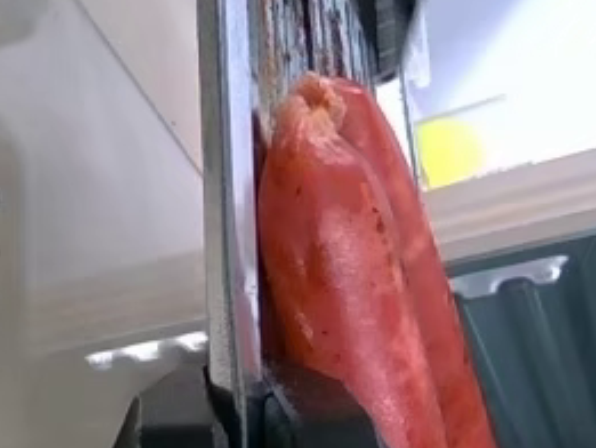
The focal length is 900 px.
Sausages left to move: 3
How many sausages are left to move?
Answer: There are 3 sausages left to move.
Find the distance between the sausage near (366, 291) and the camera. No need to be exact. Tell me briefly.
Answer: The sausage near (366, 291) appears at a camera distance of 0.11 metres.
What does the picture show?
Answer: A close-up, tilted view of reddish sausages beside a metal edge, with black gripper parts at the bottom and a pale surface around them.
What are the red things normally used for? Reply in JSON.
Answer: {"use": "eating as food"}
